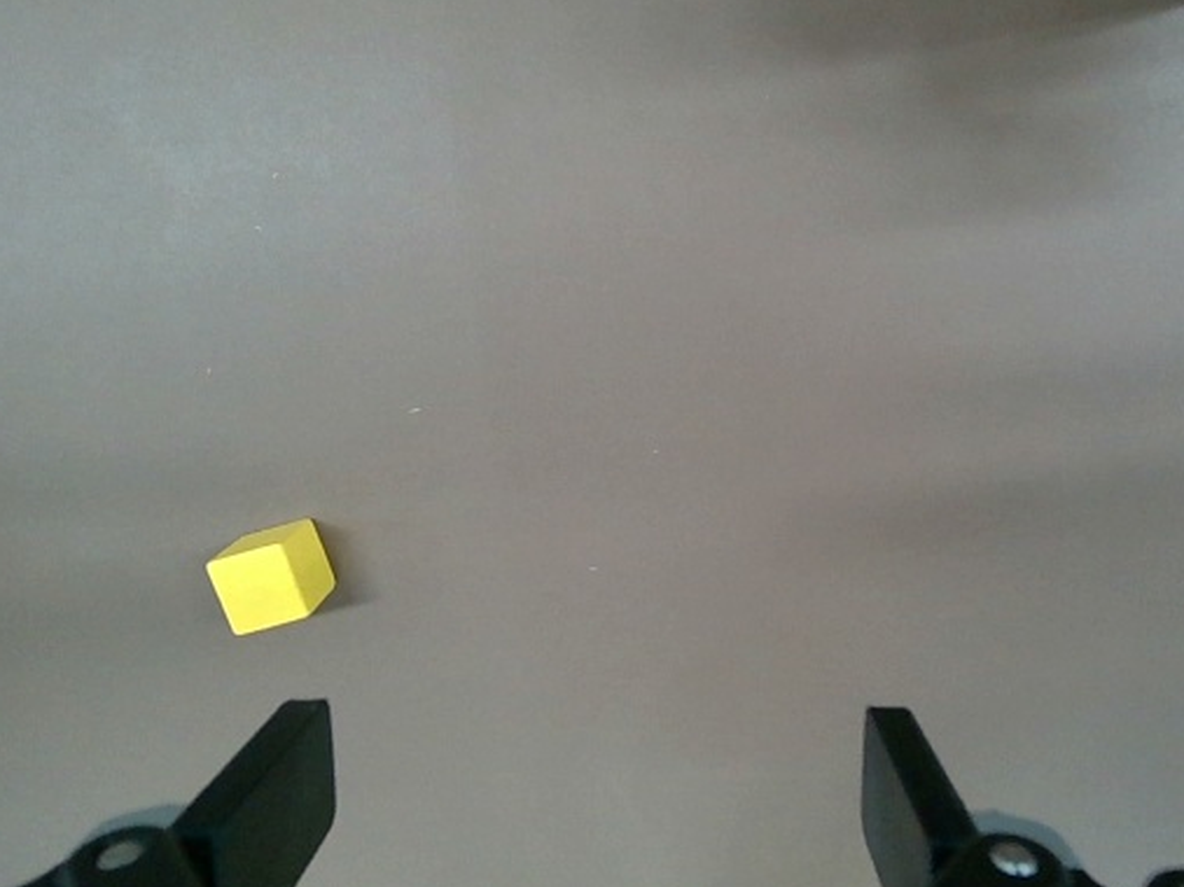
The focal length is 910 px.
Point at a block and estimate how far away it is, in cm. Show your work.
Location: (269, 577)
Endpoints: (218, 598), (327, 557)
Span in pixels = sqrt((327 - 218)^2 + (598 - 557)^2) = 116 px
True span ≈ 6.7 cm
Depth = focal length * true span / span in pixels = 910 * 6.7 / 116 = 52.6 cm
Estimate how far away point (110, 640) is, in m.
0.597
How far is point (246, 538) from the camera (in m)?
0.580
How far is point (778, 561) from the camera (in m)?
0.582
